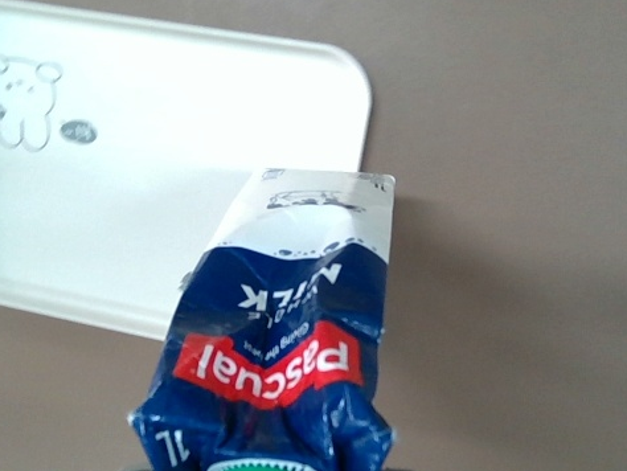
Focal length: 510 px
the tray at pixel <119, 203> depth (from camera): 377 millimeters
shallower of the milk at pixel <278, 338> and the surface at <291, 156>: The milk at pixel <278, 338>
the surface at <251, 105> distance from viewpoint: 348 millimeters
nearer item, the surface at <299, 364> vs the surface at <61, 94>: The surface at <299, 364>
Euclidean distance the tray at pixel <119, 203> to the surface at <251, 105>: 123 millimeters
